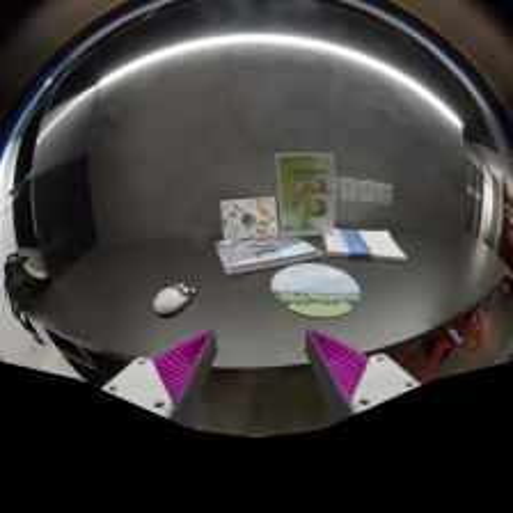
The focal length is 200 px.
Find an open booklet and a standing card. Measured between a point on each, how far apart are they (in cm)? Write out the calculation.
Open booklet: at (259, 239), depth ~ 73.3 cm
Standing card: at (305, 188), depth ~ 68.1 cm
Gap in the image plane ~ 24.5 cm
Depth gap = 73.3 - 68.1 = 5.2 cm
Straight-line distance = sqrt(gap in the image plane**2 + depth gap**2) = sqrt(24.5**2 + 5.2**2) = 25.0 cm
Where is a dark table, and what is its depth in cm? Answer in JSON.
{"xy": [138, 271], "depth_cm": 56.4}
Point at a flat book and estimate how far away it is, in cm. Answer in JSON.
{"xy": [362, 243], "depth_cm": 64.9}
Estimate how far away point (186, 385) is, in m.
0.084
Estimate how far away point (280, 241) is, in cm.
70.6
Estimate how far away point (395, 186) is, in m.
0.742
